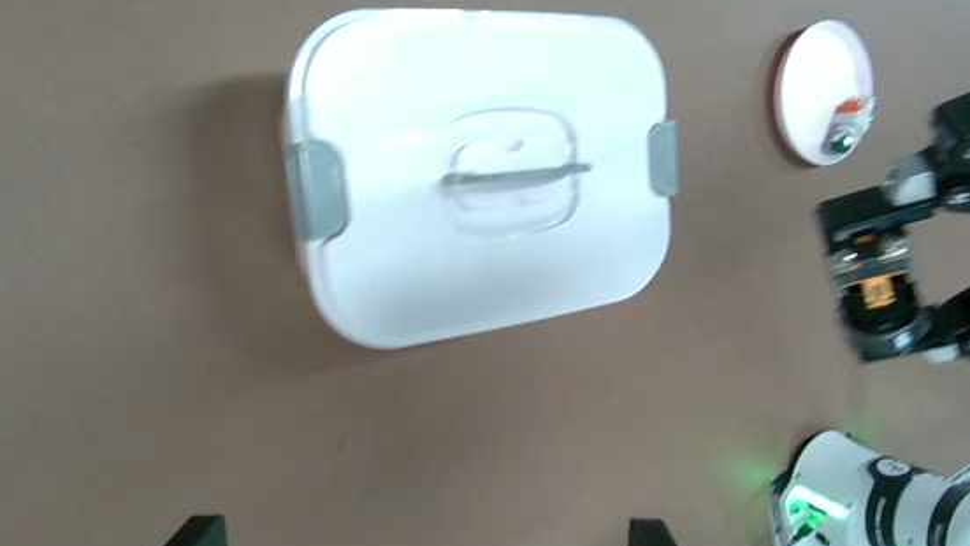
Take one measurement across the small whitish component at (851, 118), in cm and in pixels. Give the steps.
True span ≈ 8.9 cm
Endpoints: (834, 154), (863, 96)
Span in the image = √((863 - 834)² + (154 - 96)²) = 65 px
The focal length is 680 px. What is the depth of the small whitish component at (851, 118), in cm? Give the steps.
Depth = focal length × true span / span in the image = 680 × 8.9 / 65 = 93.1 cm
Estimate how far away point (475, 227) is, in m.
0.522
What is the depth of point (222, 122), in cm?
56.4
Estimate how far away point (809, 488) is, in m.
0.969
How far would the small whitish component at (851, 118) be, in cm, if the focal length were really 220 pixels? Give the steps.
Depth = focal length × true span / span in the image = 220 × 8.9 / 65 = 30.1 cm
